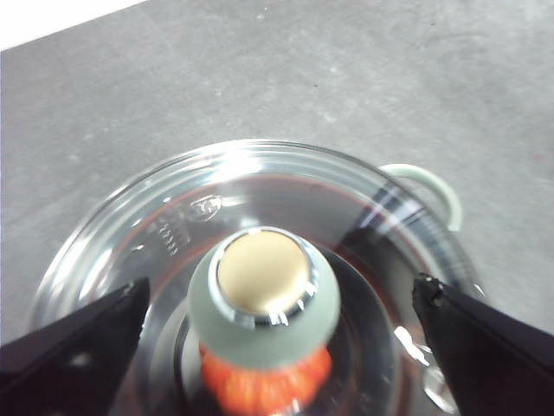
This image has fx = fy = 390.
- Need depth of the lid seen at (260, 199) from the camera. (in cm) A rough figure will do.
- It's roughly 28 cm from the lens.
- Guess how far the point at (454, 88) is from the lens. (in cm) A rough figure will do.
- 51 cm, roughly.
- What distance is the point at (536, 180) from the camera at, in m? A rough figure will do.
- Its depth is about 0.44 m.
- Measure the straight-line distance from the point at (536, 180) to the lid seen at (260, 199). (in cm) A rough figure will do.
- It's about 33 cm.
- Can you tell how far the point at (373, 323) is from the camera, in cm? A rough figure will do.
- 30 cm.
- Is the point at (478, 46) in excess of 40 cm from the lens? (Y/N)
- Y
